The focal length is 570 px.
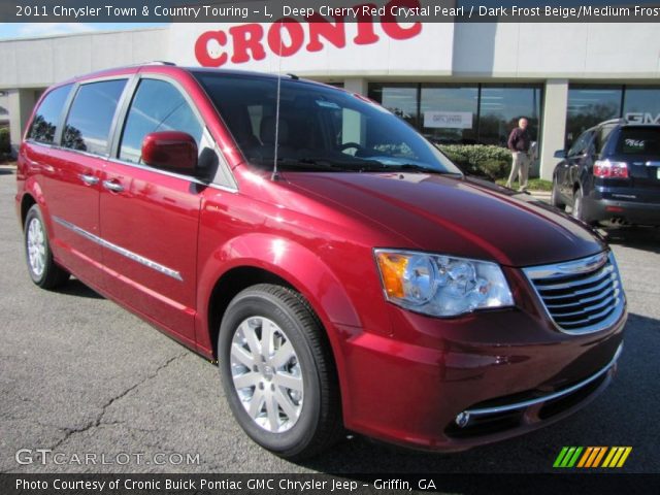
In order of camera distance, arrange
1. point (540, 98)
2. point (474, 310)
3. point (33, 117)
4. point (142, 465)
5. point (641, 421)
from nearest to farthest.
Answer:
point (474, 310), point (142, 465), point (641, 421), point (33, 117), point (540, 98)

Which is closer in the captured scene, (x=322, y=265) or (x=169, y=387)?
(x=322, y=265)

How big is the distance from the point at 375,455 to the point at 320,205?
1213 millimetres

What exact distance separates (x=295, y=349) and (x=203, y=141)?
1.29 metres

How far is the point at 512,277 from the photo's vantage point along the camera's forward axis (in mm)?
2203

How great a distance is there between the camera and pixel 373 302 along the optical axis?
2139 millimetres

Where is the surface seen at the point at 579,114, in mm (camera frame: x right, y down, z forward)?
(7291, -3880, 16625)

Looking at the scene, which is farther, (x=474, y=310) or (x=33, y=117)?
(x=33, y=117)

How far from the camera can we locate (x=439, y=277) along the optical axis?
213 cm

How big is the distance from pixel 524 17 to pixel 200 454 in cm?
1585

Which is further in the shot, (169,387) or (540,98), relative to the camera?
(540,98)

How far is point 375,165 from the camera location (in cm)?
322

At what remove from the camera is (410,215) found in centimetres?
239

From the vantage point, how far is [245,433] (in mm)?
2770

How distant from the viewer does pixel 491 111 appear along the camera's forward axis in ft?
56.5

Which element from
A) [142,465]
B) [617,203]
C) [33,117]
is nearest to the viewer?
[142,465]

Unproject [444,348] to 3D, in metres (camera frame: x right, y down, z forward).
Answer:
(0.41, 0.36, 2.04)

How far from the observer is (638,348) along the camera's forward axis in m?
3.98

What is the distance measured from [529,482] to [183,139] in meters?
2.27

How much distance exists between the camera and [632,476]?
8.32 ft

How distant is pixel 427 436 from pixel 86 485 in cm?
145

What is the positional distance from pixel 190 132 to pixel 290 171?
0.70 meters

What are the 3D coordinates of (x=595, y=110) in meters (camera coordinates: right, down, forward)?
(7.72, -3.97, 16.50)
